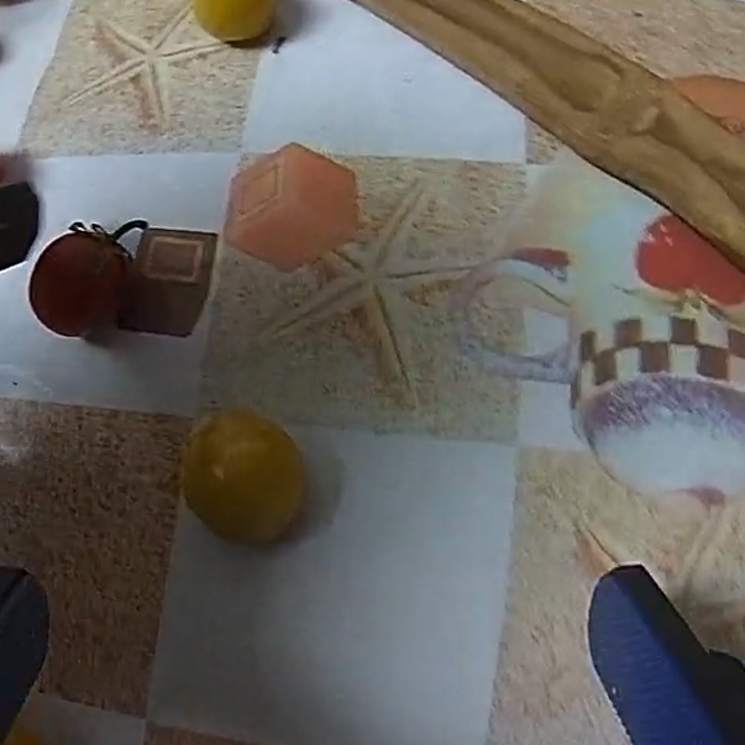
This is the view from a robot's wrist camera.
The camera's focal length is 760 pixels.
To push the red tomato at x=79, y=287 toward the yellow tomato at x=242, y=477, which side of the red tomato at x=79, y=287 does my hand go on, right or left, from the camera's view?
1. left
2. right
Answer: 1. left
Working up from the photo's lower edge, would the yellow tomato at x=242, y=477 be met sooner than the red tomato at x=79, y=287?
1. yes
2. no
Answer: 1. yes
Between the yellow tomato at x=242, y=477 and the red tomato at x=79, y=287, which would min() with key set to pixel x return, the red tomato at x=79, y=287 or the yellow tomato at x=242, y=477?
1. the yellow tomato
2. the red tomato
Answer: 2. the red tomato
